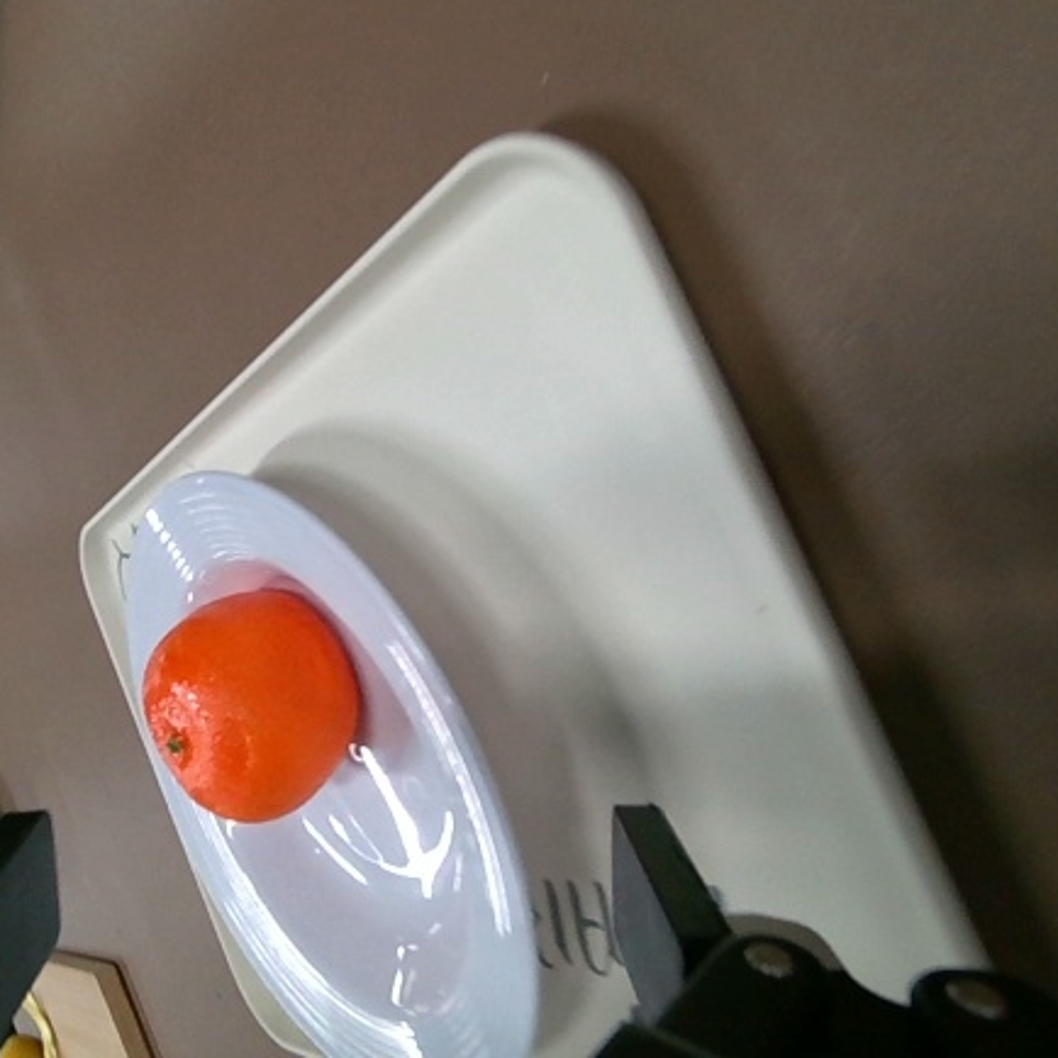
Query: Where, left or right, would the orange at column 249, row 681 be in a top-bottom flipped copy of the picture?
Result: left
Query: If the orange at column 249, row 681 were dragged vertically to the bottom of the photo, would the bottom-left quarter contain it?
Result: yes
